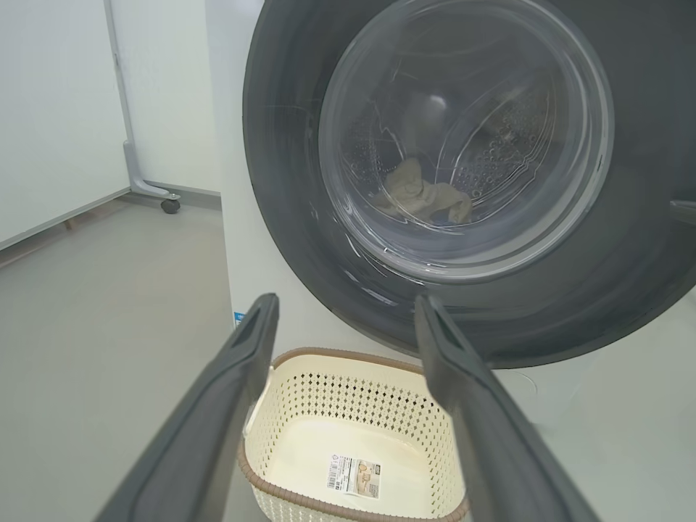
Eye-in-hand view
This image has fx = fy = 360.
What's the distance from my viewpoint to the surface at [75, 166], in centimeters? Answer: 107.7 centimeters.
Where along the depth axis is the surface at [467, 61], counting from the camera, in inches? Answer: 15.6 inches.
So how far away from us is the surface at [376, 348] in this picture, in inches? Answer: 23.2 inches.
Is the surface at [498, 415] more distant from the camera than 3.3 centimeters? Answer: Yep.
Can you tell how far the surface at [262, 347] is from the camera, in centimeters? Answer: 8.6 centimeters.
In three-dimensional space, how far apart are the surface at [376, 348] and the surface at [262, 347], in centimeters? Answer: 52.3 centimeters.
